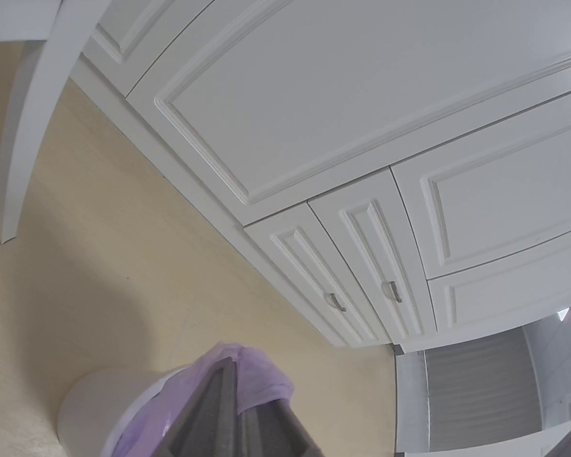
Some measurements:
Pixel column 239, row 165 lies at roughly 0.506 metres from the camera.
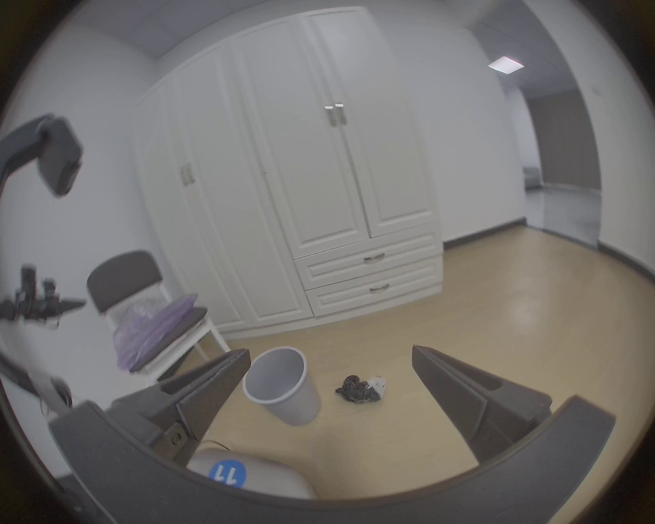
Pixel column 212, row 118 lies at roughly 0.623 metres from the camera.
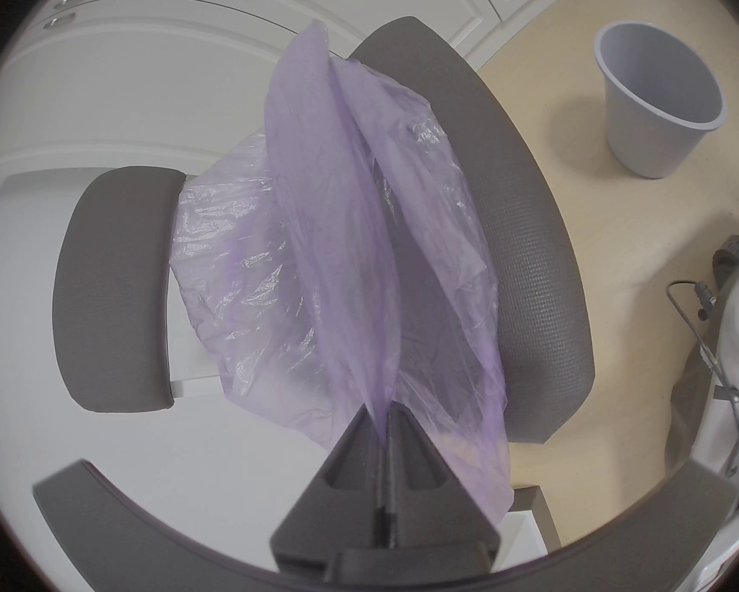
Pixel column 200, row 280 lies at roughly 0.170 metres from the camera.
